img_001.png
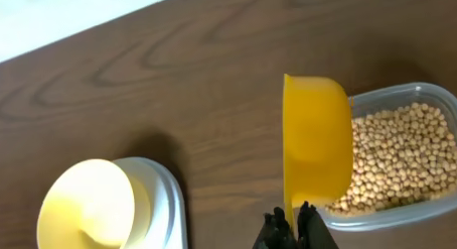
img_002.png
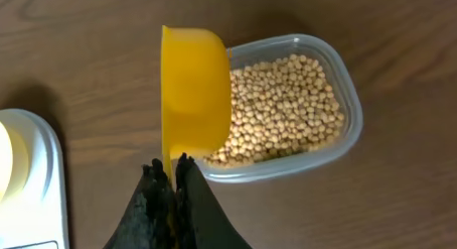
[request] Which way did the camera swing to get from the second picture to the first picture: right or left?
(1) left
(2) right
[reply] (1)
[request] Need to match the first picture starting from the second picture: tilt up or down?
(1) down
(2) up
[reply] (2)
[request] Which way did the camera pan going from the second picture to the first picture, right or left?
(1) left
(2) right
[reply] (1)
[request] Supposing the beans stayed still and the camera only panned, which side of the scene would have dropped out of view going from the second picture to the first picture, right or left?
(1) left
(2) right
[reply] (2)
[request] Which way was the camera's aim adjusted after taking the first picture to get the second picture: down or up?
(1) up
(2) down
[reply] (2)
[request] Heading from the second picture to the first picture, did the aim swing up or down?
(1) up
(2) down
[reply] (1)
